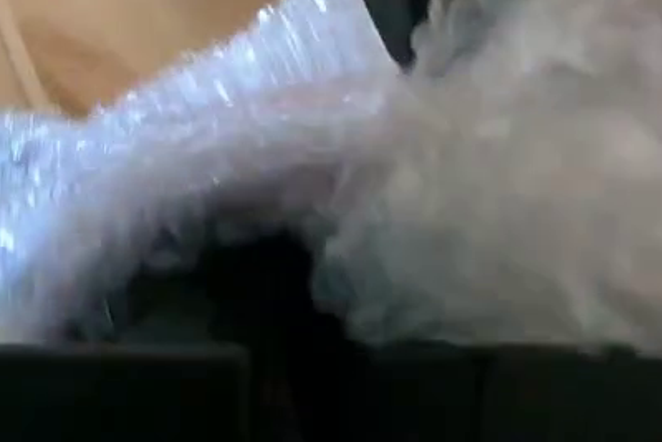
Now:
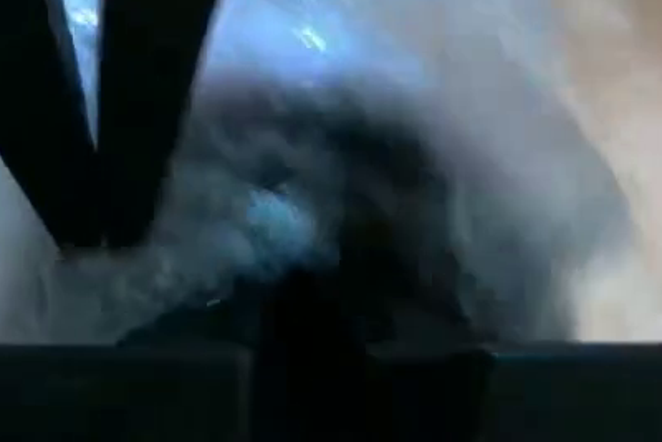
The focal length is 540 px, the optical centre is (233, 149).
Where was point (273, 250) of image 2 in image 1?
on the gripper
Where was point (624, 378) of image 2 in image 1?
on the gripper
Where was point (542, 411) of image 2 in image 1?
on the gripper
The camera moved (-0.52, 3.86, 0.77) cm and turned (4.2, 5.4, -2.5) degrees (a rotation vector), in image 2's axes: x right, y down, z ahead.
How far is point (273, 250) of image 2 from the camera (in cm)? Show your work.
In image 1: it moves with the camera, so can't triangulate
Estimated depth ~ 8.9 cm
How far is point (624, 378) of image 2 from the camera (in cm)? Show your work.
In image 1: it moves with the camera, so can't triangulate
Estimated depth ~ 3.5 cm
